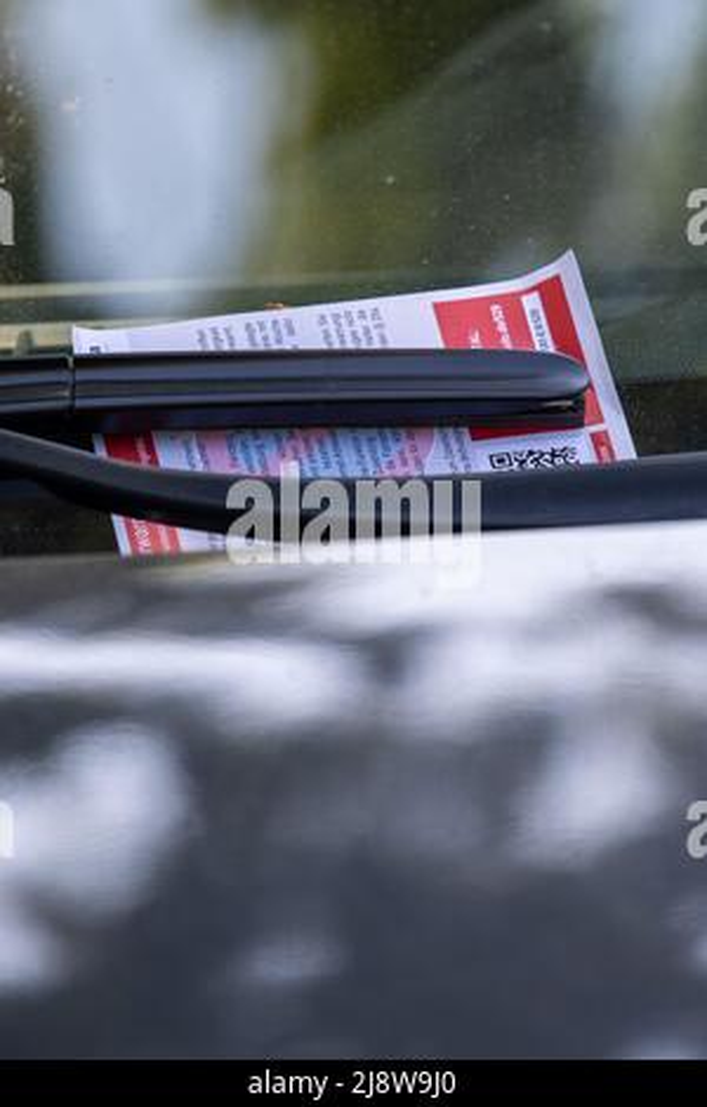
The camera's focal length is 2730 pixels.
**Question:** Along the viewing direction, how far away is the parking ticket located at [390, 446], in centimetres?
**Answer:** 100.8 cm

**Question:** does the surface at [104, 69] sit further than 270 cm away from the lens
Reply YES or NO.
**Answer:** NO

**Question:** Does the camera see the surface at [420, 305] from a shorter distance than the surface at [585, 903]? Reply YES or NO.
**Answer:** NO

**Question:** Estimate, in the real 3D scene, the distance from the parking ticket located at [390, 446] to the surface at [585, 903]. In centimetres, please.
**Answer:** 22.6 cm

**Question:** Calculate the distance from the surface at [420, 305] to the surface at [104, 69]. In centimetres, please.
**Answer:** 17.1 cm

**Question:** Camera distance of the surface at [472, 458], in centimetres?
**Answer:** 100.7 cm

